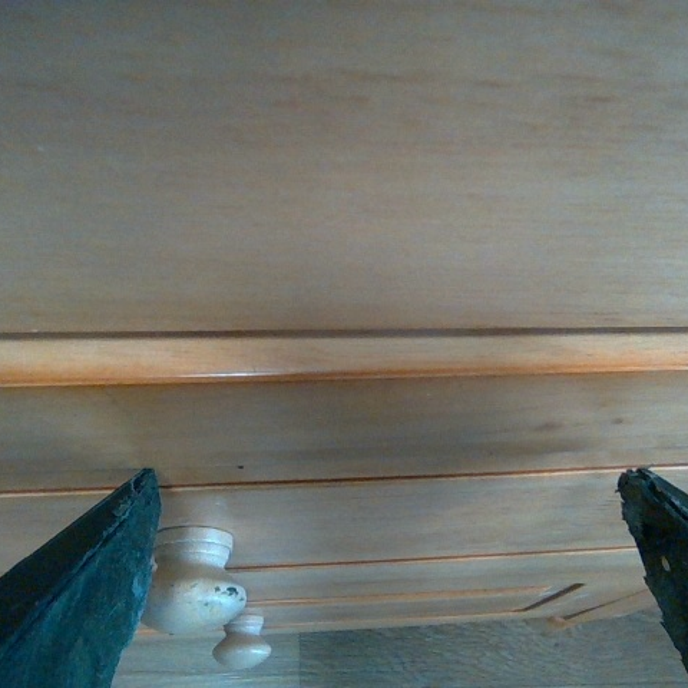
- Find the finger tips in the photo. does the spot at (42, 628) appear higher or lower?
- Lower
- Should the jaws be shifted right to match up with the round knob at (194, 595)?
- No
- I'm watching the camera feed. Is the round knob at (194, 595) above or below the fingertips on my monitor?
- Below
